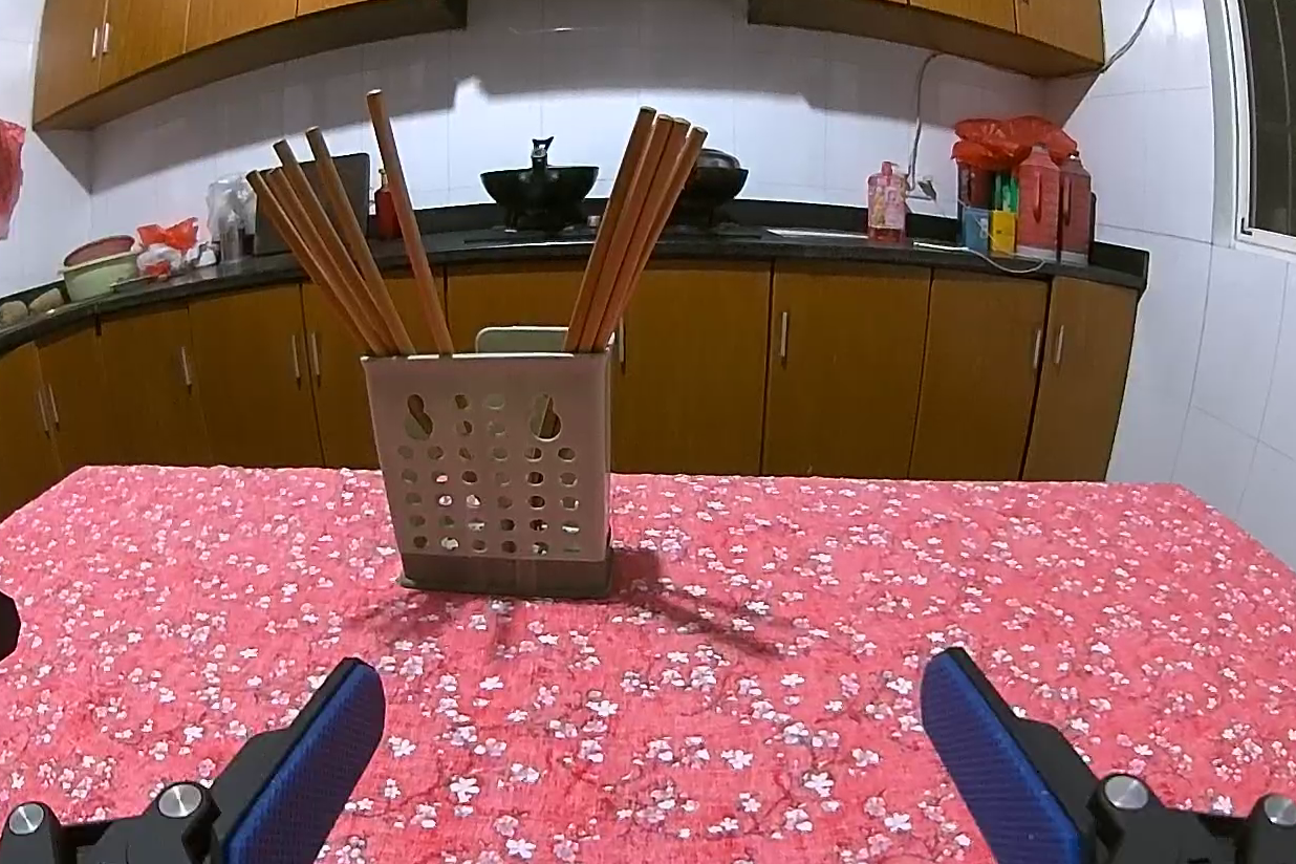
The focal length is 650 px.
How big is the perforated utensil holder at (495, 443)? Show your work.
Real span ≈ 15.7 cm
Edges: (486, 330), (489, 593)
Apparent span = √((489 - 486)² + (593 - 330)²) = 263 px
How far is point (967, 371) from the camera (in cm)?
156.2
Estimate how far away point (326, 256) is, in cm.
27.4
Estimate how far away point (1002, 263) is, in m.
1.48
